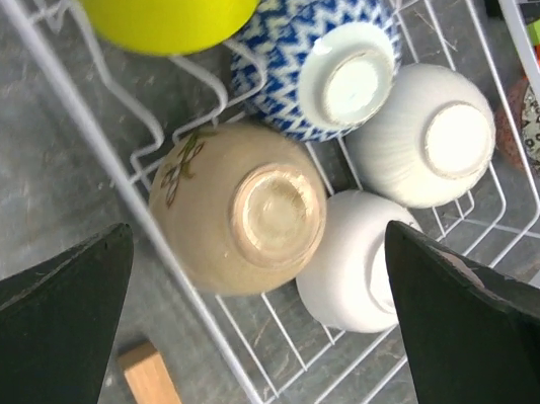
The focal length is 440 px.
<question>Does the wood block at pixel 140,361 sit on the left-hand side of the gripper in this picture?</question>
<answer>Yes.</answer>
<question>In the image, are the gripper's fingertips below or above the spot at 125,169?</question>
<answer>Below.</answer>
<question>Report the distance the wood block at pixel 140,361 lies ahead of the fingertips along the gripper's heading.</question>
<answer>Approximately 0.5 centimeters.</answer>
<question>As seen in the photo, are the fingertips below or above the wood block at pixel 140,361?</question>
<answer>Above.</answer>
